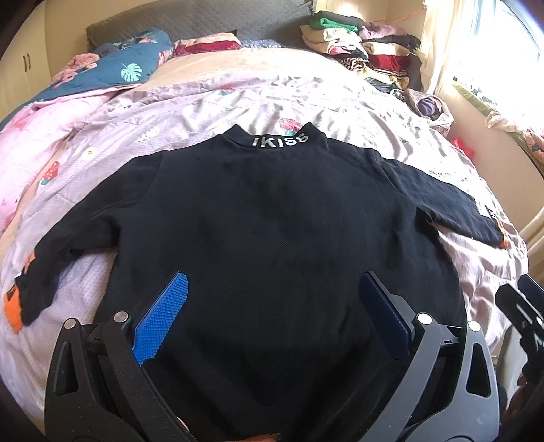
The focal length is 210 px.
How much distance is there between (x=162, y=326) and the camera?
0.250 feet

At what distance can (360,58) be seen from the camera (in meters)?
1.142

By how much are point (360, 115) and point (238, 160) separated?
0.377 m

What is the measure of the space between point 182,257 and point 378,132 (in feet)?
1.510

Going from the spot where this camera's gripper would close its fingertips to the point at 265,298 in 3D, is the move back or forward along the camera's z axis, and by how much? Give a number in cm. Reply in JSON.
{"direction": "forward", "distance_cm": 4.3}

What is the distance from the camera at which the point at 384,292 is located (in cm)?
8.4

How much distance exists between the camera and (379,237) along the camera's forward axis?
8.79 inches

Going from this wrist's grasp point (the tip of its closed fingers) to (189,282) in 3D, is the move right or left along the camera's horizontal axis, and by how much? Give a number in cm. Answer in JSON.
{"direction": "left", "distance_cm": 7.5}

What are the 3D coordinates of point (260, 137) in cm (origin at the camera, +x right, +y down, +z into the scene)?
(-1.7, -12.5, 31.4)

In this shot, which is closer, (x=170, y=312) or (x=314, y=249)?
(x=170, y=312)

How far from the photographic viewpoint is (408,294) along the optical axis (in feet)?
0.556

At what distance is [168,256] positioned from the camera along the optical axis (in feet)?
0.626

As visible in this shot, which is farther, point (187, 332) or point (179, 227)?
point (179, 227)

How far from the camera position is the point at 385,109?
52.8cm

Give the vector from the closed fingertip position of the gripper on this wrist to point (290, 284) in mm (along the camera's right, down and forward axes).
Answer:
(18, 27, 54)

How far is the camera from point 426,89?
1143 mm

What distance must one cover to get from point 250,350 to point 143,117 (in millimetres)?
512

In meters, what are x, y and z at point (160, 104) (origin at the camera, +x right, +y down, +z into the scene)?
(-0.279, -0.281, 0.419)

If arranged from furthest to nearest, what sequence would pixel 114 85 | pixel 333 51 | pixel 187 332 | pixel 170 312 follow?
pixel 333 51 > pixel 114 85 > pixel 187 332 > pixel 170 312

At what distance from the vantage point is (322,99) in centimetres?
50.5

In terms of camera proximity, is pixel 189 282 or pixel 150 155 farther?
pixel 150 155

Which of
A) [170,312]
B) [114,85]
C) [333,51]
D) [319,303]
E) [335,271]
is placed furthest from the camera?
[333,51]

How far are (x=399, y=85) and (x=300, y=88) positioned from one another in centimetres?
146.3

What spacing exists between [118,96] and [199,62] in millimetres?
501

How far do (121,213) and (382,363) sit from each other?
30.7 centimetres

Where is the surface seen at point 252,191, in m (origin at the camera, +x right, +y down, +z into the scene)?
(-0.023, -0.031, 0.252)

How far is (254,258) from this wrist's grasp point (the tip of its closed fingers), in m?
0.071
